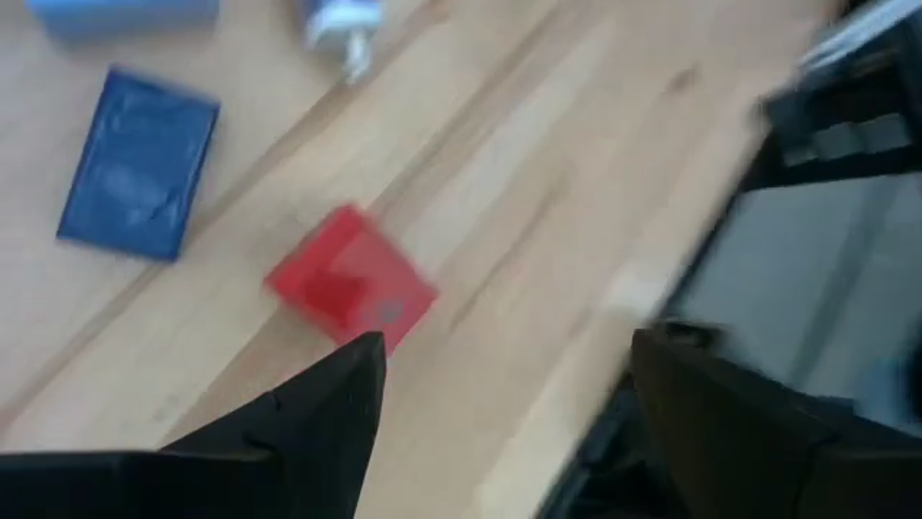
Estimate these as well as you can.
Input: If you stood behind the lens, would the red block at (347, 280) be on your right compared to the dark blue block at (136, 179)?
Output: Yes.
Input: If a flashlight at the red block at (347, 280) were aimed straight at the dark blue block at (136, 179), which way across the photo would its beam point, right or left?
Output: Left.
Input: Cropping away the lower part of the picture bit by bit, which of the red block at (347, 280) or the dark blue block at (136, 179) is the last to remain?
Output: The dark blue block.
